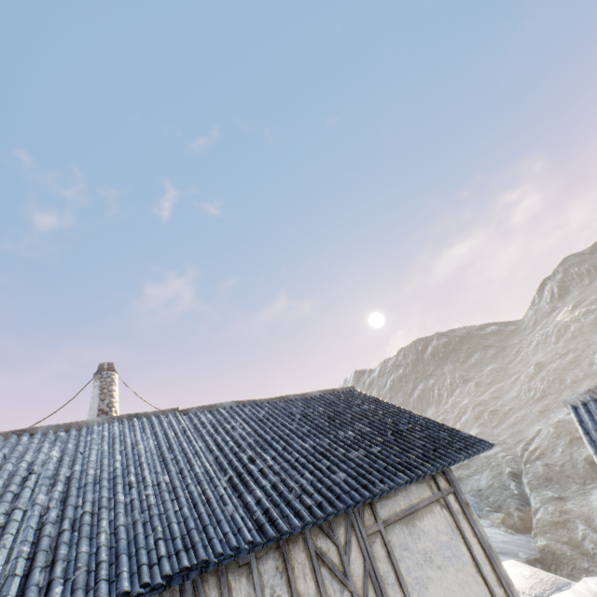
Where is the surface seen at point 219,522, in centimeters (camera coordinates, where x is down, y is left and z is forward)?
(288, 101, 384)

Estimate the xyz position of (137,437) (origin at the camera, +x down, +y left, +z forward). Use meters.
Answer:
(2.78, 3.20, 5.94)

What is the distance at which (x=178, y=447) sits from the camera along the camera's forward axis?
576 cm

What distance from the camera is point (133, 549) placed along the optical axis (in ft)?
11.1

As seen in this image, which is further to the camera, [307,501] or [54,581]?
[307,501]

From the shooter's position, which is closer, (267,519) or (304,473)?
(267,519)

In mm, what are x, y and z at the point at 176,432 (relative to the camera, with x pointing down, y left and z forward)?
(2824, 2568, 6297)

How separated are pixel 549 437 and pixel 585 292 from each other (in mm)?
59764

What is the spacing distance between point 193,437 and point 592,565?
94.0 ft

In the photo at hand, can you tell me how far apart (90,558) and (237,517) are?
1606 millimetres

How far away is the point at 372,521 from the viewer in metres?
5.04

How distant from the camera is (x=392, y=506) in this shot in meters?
5.37

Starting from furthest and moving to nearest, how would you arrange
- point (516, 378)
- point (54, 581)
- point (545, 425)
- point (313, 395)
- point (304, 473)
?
point (516, 378)
point (545, 425)
point (313, 395)
point (304, 473)
point (54, 581)

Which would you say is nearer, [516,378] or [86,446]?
[86,446]

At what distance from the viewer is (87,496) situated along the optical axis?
4168 millimetres

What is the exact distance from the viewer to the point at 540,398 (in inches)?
1905

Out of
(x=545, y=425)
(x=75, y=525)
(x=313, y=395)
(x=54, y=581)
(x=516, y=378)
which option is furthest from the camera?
(x=516, y=378)

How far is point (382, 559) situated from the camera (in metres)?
4.73

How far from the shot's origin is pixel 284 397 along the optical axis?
9062 mm

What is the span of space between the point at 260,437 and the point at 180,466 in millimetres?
1830

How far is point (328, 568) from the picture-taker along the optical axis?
4.32 metres

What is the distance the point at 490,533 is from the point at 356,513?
30.0m

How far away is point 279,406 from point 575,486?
34.2 metres
